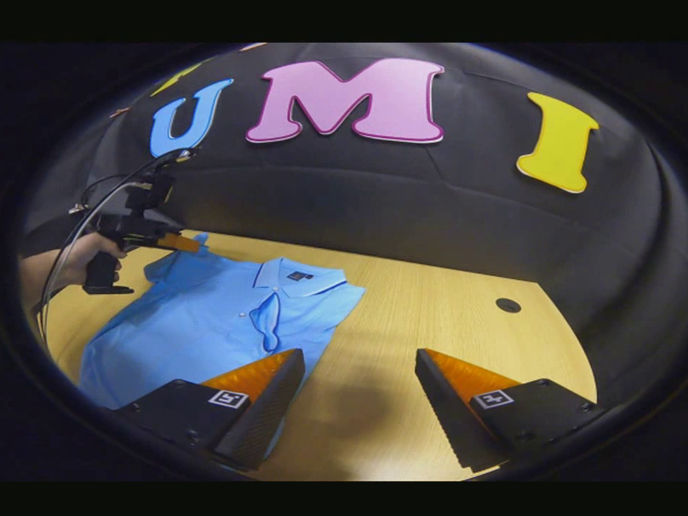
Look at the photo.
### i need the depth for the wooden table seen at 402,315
31.7 centimetres

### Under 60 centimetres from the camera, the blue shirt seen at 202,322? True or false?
True

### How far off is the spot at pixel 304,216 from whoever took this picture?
50.5 centimetres

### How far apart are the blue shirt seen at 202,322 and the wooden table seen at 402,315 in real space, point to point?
32.3 centimetres

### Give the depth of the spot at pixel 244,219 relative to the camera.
56.0 centimetres

